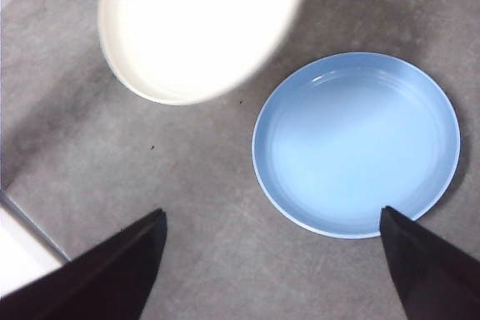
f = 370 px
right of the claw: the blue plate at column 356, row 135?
yes
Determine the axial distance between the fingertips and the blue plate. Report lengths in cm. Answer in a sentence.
The forward offset of the blue plate from the gripper's fingertips along the gripper's pointing direction is 25.7cm.
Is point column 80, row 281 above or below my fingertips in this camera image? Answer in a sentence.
In the camera image, point column 80, row 281 is below the fingertips.
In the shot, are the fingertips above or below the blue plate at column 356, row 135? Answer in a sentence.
In the shot, the fingertips are below the blue plate at column 356, row 135.
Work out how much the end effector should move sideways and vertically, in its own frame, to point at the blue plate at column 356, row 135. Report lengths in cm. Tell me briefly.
You'd move 8.6cm to the right and 7.4cm down.
